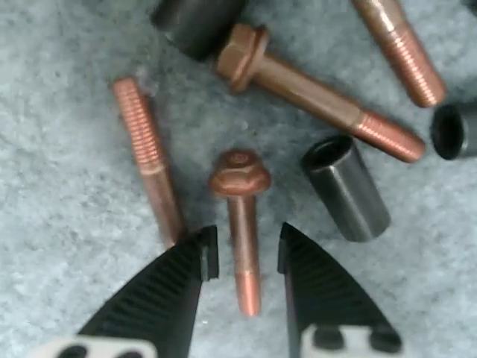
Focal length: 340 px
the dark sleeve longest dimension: 3.6 cm
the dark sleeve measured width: 1.6 cm
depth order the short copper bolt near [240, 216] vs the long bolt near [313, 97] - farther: The short copper bolt
